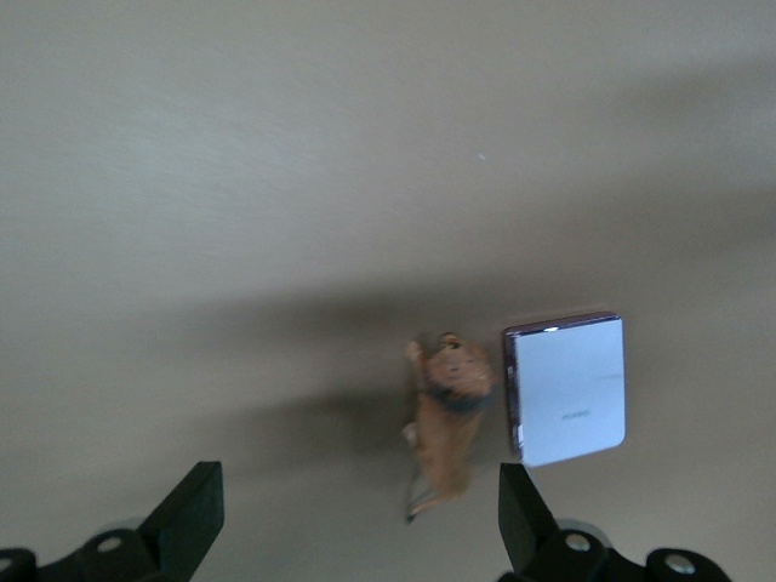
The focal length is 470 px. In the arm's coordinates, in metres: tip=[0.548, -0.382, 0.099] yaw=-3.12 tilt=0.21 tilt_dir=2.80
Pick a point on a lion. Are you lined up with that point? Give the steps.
Lion: pixel (448, 420)
Where the gripper would land: (336, 375)
Error right in the image ≈ 0.052 m
Error up in the image ≈ -0.013 m
Image right, in the arm's axes = (cos(yaw), sin(yaw)) = (cos(-3.12), sin(-3.12)) = (-1.000, -0.022)
Image up, in the arm's axes = (-sin(yaw), cos(yaw)) = (0.022, -1.000)
Move = error right × image right + error up × image up = 0.052 × (-1.000, -0.022) + (-0.013) × (0.022, -1.000) = (-0.052, 0.012) m
Goal = tip + move = (0.548, -0.382) + (-0.052, 0.012) = (0.496, -0.370) m
Length of the move = √((-0.052)² + 0.012²) = 0.053 m
Lined up (within 0.02 m)? 0.053 ≥ 0.02, so no
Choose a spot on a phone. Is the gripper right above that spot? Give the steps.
Phone: pixel (566, 388)
Where the gripper would land: (336, 375)
Error right in the image ≈ 0.142 m
Error up in the image ≈ -0.019 m
Image right, in the arm's axes = (cos(yaw), sin(yaw)) = (cos(-3.12), sin(-3.12)) = (-1.000, -0.022)
Image up, in the arm's axes = (-sin(yaw), cos(yaw)) = (0.022, -1.000)
Move = error right × image right + error up × image up = 0.142 × (-1.000, -0.022) + (-0.019) × (0.022, -1.000) = (-0.142, 0.016) m
Goal = tip + move = (0.548, -0.382) + (-0.142, 0.016) = (0.406, -0.366) m
Length of the move = √((-0.142)² + 0.016²) = 0.143 m
Lined up (within 0.02 m)? 0.143 ≥ 0.02, so no
